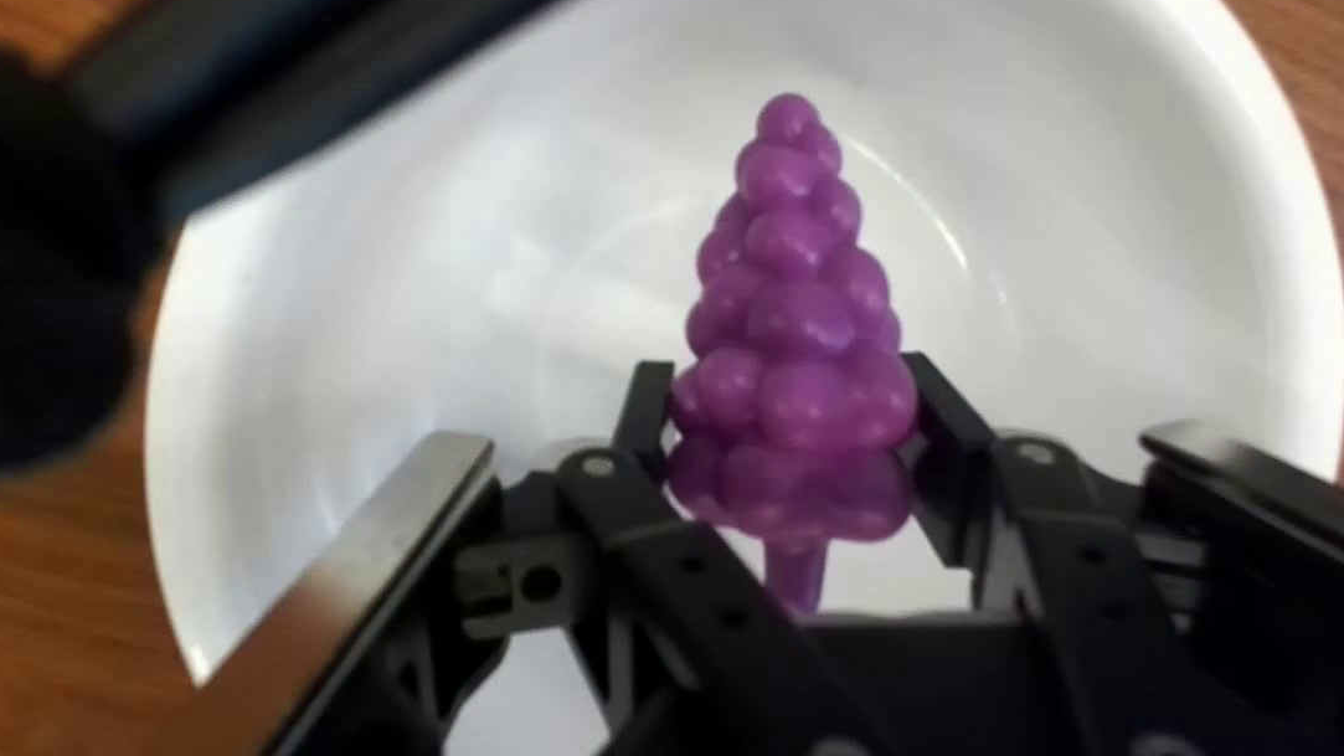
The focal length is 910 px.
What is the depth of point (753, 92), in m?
0.200
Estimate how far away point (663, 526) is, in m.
0.103
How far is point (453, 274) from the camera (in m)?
0.199
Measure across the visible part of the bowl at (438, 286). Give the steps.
Actual span: about 18.7 cm
Edge pixels: (158, 331), (1296, 126)
Span in pixels = sqrt((1296 - 158)^2 + (331 - 126)^2) = 1156 px
